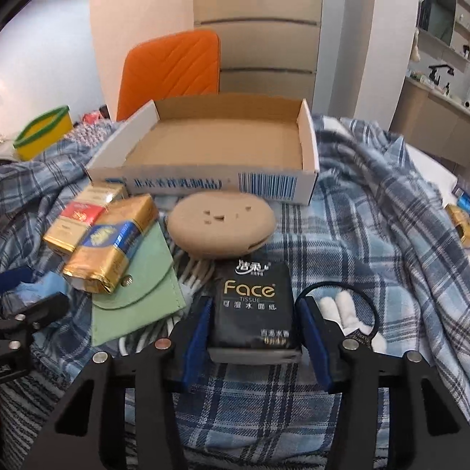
Need to know the nearer one: the black tissue pack or the green pouch.
Answer: The black tissue pack.
With the gripper opened to 20 mm, will the black tissue pack fit between the fingers? Write 1 for yes and 0 for no.
Answer: 0
